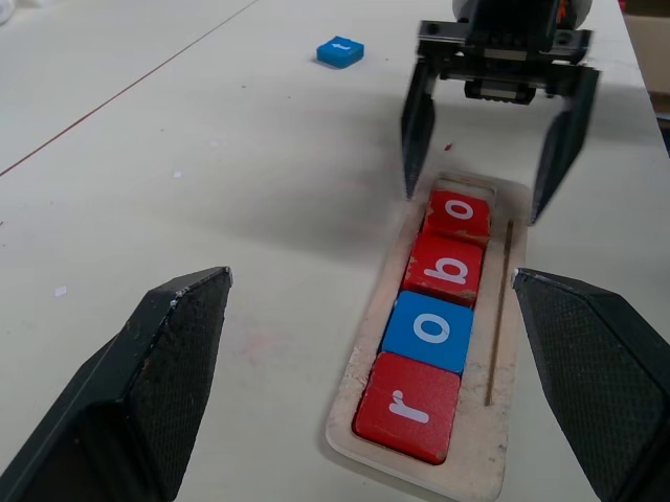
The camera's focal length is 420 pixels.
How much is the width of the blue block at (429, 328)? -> approximately 31 millimeters
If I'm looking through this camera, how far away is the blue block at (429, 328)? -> approximately 162 millimeters
